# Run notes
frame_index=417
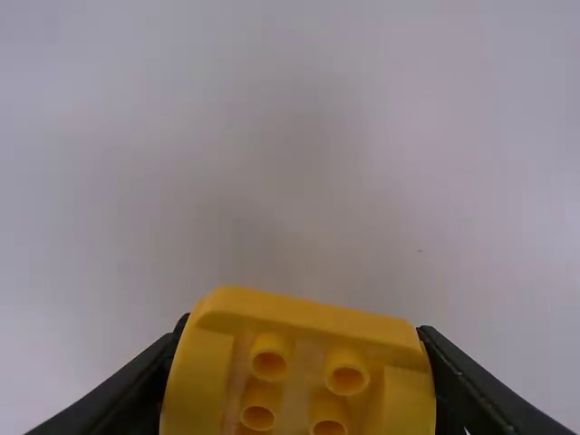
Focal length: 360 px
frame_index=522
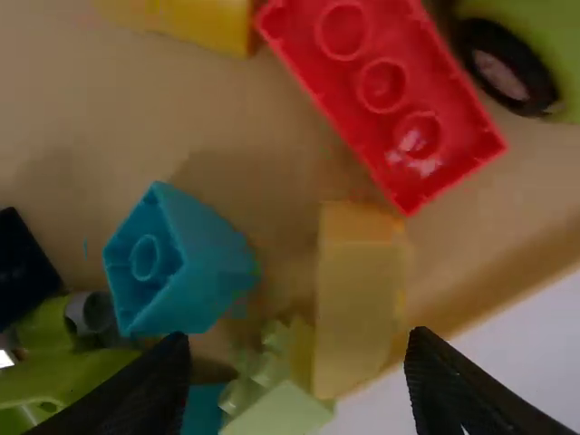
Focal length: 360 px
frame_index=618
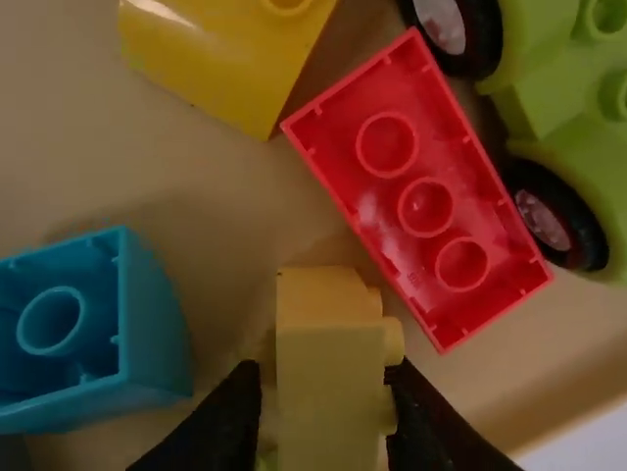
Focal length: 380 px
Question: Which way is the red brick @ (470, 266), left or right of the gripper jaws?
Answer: right

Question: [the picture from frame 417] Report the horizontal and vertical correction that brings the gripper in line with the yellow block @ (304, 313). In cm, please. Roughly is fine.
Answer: right 0 and up 2

